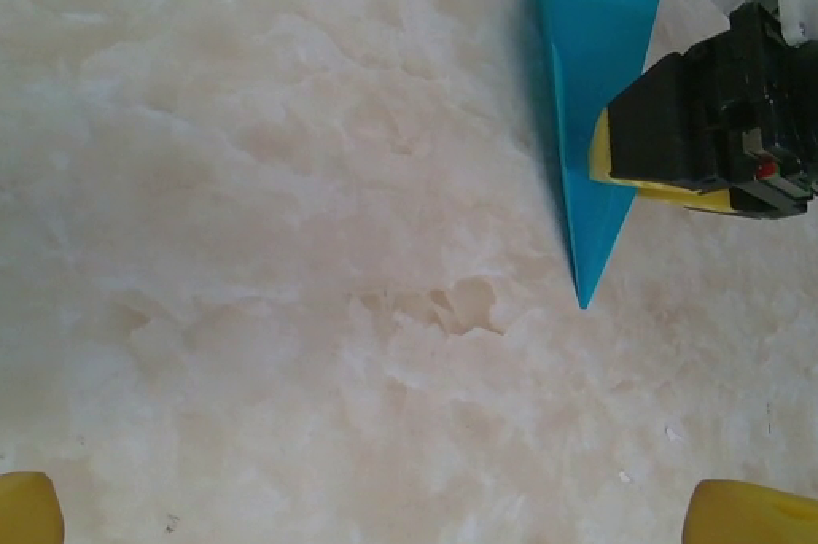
left or right from the jaws to the plane at 592,70:
Right
fingers-to-plane at 592,70 vertical offset, tool frame:
Up: 2.4 cm
depth of the plane at 592,70:
34.9 cm
